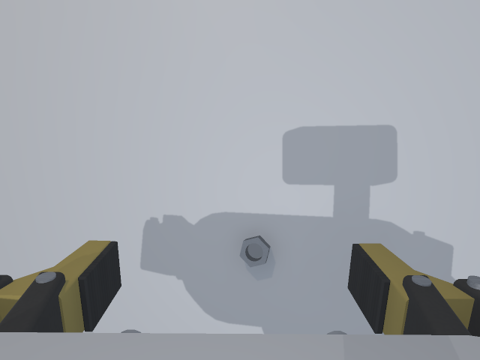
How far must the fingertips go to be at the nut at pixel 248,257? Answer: about 0.039 metres
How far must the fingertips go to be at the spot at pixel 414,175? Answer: about 0.092 metres
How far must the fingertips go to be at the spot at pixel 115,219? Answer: about 0.089 metres
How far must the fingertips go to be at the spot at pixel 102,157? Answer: about 0.107 metres
